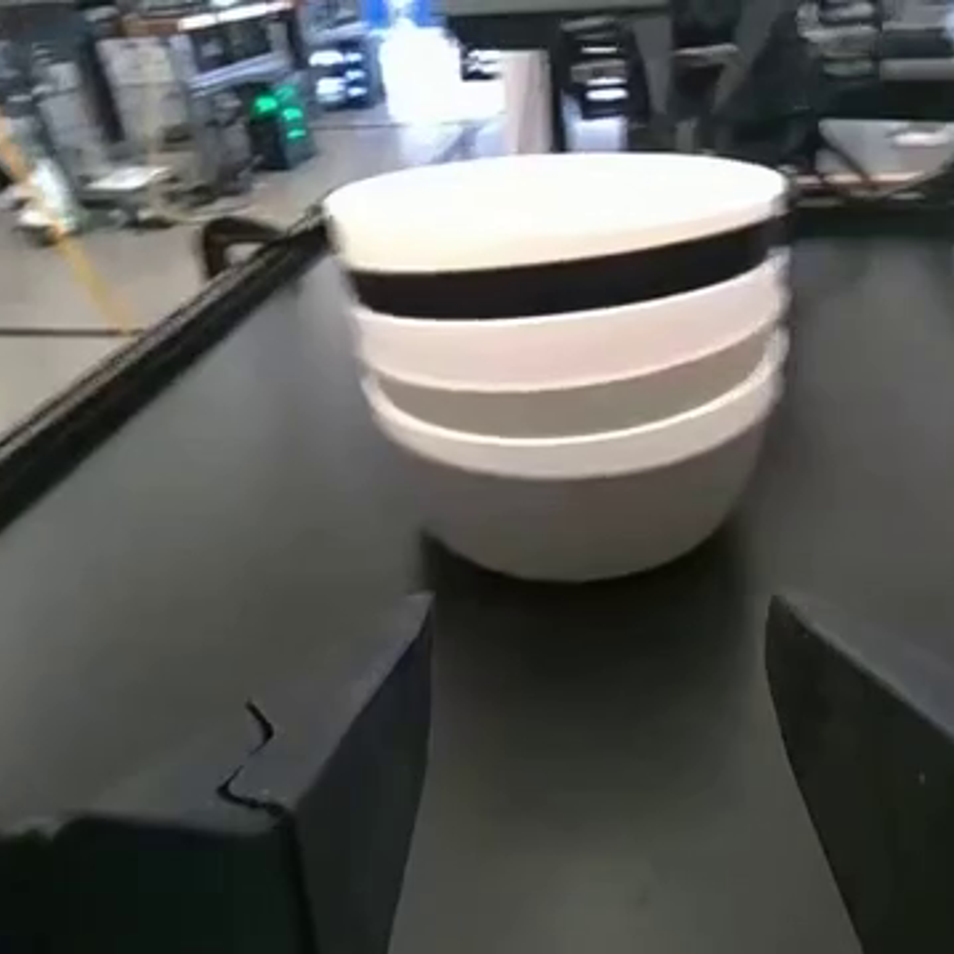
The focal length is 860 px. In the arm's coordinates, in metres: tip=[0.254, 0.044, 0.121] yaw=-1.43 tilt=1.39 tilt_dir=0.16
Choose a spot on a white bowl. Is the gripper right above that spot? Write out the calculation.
White bowl: at (583, 506)
Spot straight below the gripper: below the image
Offset right in the image ~ 0.001 m
Offset up in the image ~ 0.159 m
Image right, in the arm's axes = (cos(yaw), sin(yaw)) = (cos(-1.43), sin(-1.43)) = (0.140, -0.990)
Image up, in the arm's axes = (-sin(yaw), cos(yaw)) = (0.990, 0.140)
Move = offset right * image right + offset up * image up = 0.001 * (0.140, -0.990) + 0.159 * (0.990, 0.140) = (0.158, 0.021) m
Target = tip + move = (0.254, 0.044) + (0.158, 0.021) = (0.412, 0.065) m
Distance to move = sqrt(0.158**2 + 0.021**2) = 0.159 m
Lined up (within 0.02 m)? 0.159 >= 0.02, so no
